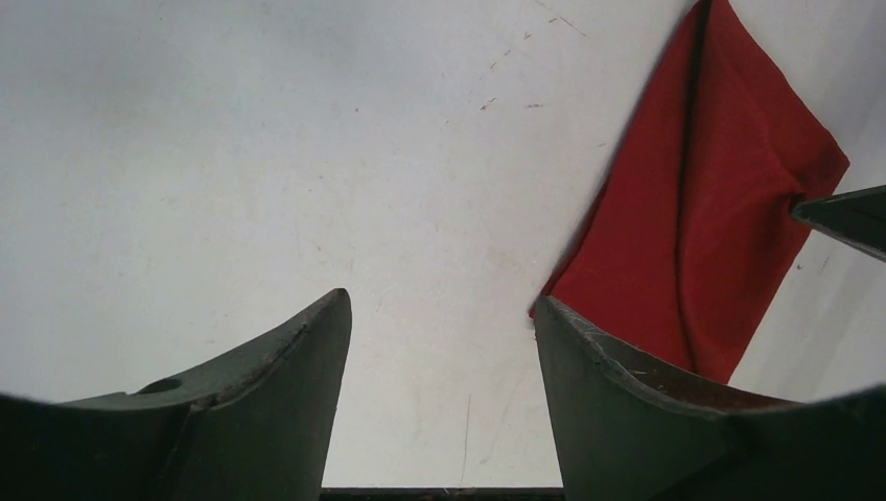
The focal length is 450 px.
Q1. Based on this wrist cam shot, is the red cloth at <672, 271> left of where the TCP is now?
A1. No.

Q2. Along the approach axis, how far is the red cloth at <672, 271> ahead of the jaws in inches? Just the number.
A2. 5.1

